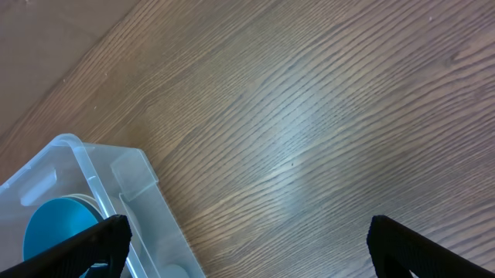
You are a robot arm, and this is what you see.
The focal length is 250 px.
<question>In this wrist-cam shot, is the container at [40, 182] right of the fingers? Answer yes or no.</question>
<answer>No.</answer>
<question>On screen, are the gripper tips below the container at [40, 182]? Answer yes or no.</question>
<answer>Yes.</answer>
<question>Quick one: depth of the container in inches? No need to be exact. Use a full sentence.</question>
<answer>In camera coordinates, the container has a depth of 14 in.</answer>
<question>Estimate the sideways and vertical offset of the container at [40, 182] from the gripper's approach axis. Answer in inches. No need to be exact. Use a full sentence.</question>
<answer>The in-plane displacement from the gripper axis to the container at [40, 182] amounts to 12 in left and 6 in down.</answer>
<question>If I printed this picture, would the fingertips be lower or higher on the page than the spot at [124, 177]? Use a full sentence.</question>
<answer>The fingertips are lower in the picture.</answer>
